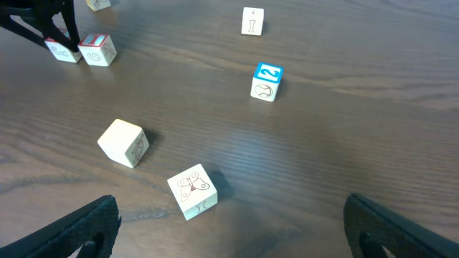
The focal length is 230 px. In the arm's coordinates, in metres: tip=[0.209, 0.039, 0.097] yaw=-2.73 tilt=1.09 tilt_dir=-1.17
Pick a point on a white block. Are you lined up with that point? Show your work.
White block: pixel (191, 186)
Going straight down, the gripper lands at: (225, 257)
Error right in the image: about -0.026 m
Error up in the image: about 0.044 m
Image right, in the arm's axes = (cos(yaw), sin(yaw)) = (cos(-2.73), sin(-2.73)) = (-0.916, -0.400)
Image up, in the arm's axes = (-sin(yaw), cos(yaw)) = (0.400, -0.916)
Move = error right * image right + error up * image up = -0.026 * (-0.916, -0.400) + 0.044 * (0.400, -0.916) = (0.041, -0.030) m
New position = tip + move = (0.209, 0.039) + (0.041, -0.030) = (0.250, 0.009) m
Distance to move = sqrt(0.041^2 + (-0.030)^2) = 0.051 m
Lined up (within 0.02 m)? 0.051 >= 0.02, so no
